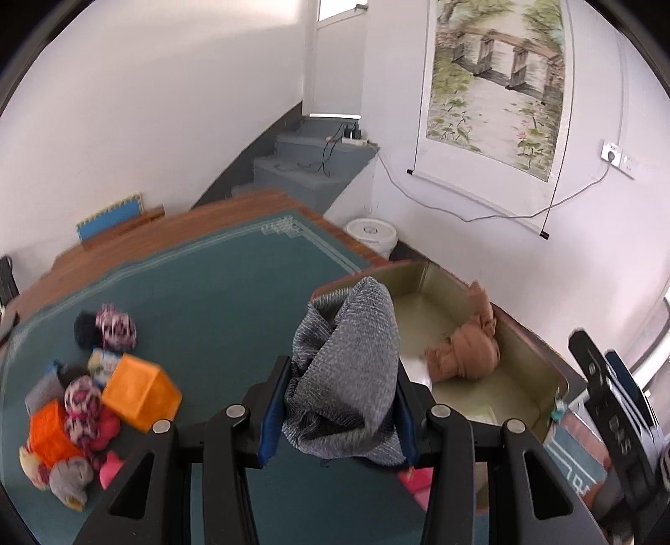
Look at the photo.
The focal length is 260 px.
Q: Pick the nearer of point (407, 216) and point (450, 157).
A: point (450, 157)
Q: As seen in the photo, which lies farther from the camera: point (333, 95) or point (118, 285)?
A: point (333, 95)
Q: Give me the range from the camera to point (339, 77). Measure in cm. Round it.
A: 133 centimeters
Q: Depth estimate for point (462, 406), please. Measure in cm. Round it.
A: 22 centimeters
Q: Between point (339, 77) and point (407, 216), what's the distance (cm)? Round it.
A: 115 centimeters
Q: Depth estimate for point (124, 239), please. Measure in cm. Round it.
A: 45 centimeters
